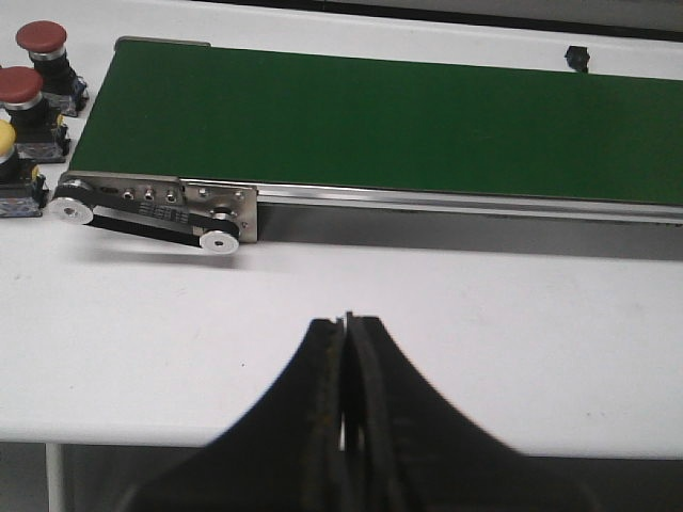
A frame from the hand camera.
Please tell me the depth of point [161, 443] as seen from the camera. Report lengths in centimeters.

33.0

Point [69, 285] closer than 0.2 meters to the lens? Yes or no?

No.

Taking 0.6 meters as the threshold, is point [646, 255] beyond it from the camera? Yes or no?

No.

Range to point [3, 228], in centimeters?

40.6

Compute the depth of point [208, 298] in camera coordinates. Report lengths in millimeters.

387

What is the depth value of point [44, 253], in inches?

15.6

